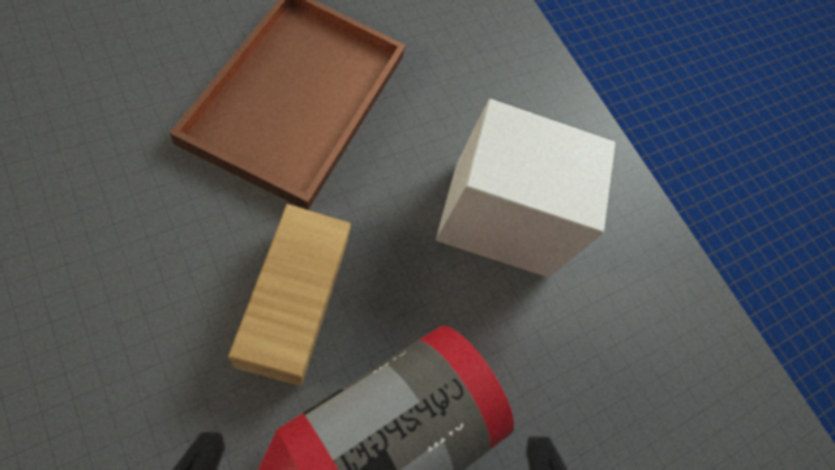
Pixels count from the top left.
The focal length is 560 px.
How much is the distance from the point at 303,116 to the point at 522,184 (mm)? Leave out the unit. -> 158
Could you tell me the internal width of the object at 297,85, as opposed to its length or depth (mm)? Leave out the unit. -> 85
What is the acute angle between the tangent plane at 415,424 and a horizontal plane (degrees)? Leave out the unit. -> 2
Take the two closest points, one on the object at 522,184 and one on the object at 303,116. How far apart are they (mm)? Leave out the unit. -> 70
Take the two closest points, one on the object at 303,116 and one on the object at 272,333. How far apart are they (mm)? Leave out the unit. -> 13
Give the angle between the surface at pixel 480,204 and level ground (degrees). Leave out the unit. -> 90
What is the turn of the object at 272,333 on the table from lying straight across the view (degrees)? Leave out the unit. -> 77
